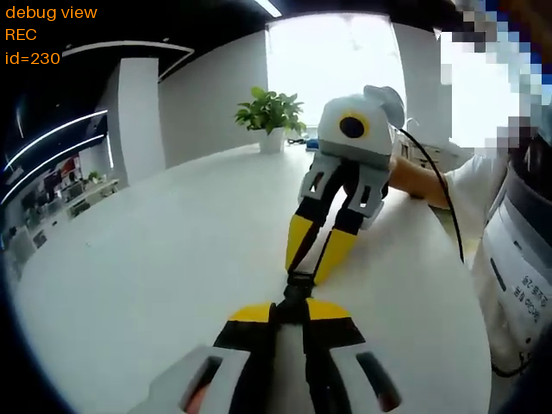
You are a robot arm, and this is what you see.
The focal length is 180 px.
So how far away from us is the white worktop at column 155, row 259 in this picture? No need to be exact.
roughly 19 centimeters

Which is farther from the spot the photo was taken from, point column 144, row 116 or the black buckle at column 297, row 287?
point column 144, row 116

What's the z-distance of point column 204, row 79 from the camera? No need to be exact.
roughly 212 centimeters

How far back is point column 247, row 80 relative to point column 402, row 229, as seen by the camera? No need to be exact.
roughly 182 centimeters

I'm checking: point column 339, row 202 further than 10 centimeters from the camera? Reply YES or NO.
YES

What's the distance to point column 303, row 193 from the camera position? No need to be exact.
roughly 18 centimeters

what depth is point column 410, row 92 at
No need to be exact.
roughly 146 centimeters

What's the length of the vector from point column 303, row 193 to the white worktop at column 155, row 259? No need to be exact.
roughly 20 centimeters

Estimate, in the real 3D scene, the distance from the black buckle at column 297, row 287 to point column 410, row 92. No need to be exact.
roughly 259 centimeters

